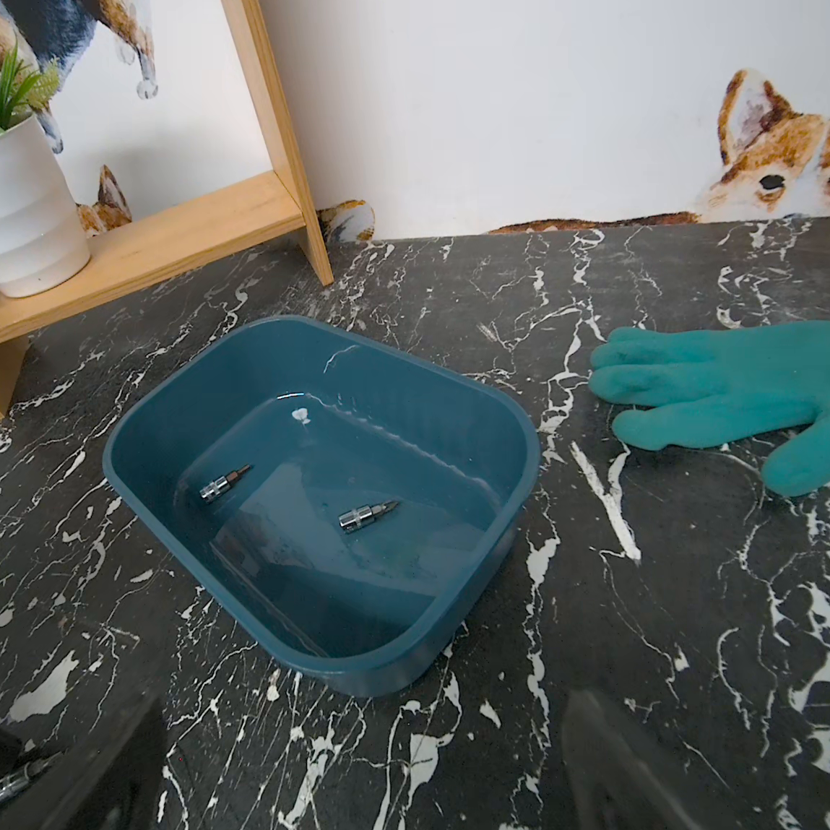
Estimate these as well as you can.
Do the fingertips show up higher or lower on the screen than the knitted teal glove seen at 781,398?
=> lower
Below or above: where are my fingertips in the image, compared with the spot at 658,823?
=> above
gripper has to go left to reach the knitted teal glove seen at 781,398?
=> no
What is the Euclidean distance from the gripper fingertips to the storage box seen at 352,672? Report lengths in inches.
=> approximately 3.6 in
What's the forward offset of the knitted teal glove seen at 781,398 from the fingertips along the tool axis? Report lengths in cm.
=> approximately 19.4 cm
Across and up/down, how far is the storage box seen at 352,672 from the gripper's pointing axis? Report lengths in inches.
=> left: 0.2 in / down: 2.6 in
